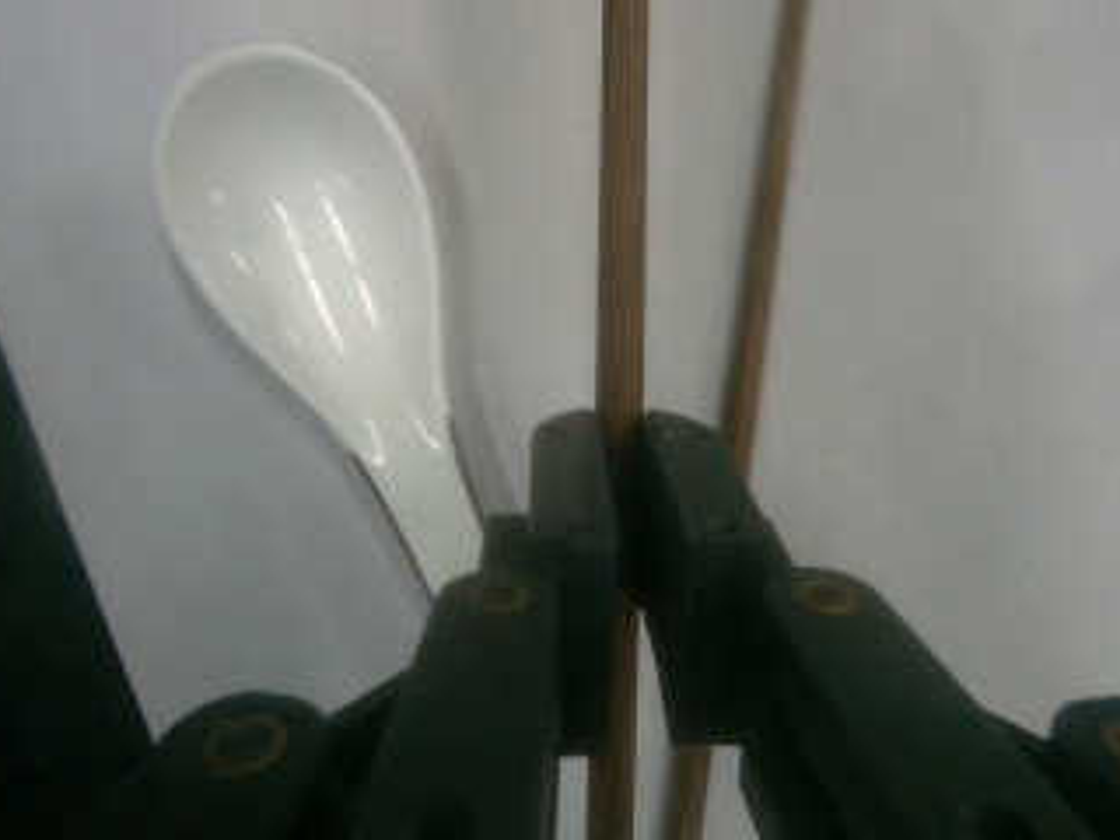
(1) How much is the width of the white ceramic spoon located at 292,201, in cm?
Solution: Close to 3 centimeters.
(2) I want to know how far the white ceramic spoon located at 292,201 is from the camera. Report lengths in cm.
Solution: The white ceramic spoon located at 292,201 sits about 13 centimeters away.
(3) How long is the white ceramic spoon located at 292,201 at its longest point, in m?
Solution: That's around 0.08 meters.
